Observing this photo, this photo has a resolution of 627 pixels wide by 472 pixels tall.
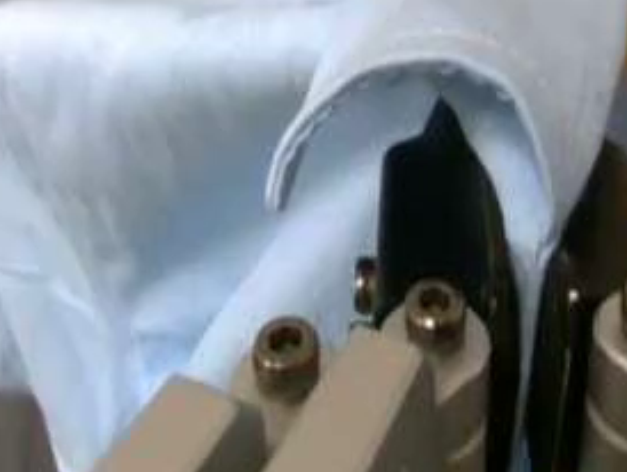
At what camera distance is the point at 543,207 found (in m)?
0.11

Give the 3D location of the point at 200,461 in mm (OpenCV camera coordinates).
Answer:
(-10, 16, 76)

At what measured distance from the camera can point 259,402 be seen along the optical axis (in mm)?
92

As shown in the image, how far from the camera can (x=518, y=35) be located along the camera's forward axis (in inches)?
4.68

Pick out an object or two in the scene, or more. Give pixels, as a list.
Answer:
- light blue shirt [129,154]

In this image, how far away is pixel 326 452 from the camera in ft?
0.24

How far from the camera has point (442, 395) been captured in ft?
0.29

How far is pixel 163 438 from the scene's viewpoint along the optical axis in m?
0.08

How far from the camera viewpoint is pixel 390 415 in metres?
0.08

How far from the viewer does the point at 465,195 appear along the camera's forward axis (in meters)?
0.11
